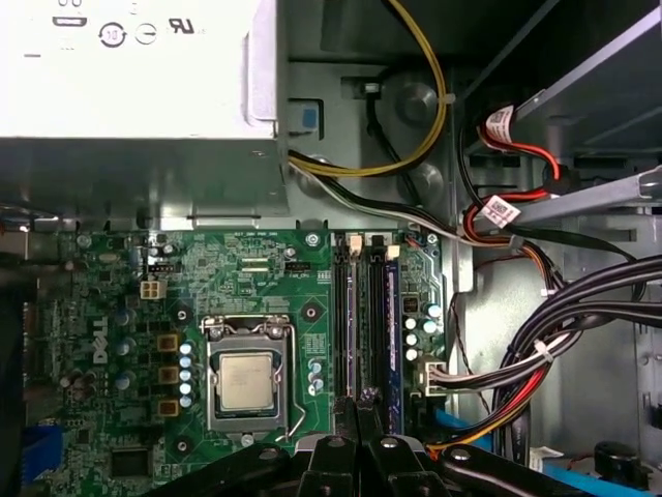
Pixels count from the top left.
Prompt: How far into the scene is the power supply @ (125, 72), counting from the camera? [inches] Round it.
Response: approximately 4 in

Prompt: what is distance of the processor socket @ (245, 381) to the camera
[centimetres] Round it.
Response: approximately 23 cm

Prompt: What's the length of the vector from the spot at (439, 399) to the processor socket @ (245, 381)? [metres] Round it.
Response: approximately 0.11 m

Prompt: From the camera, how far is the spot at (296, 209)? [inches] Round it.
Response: approximately 10 in

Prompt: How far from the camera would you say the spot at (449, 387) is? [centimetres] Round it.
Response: approximately 21 cm

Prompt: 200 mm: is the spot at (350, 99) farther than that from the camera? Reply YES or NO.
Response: YES

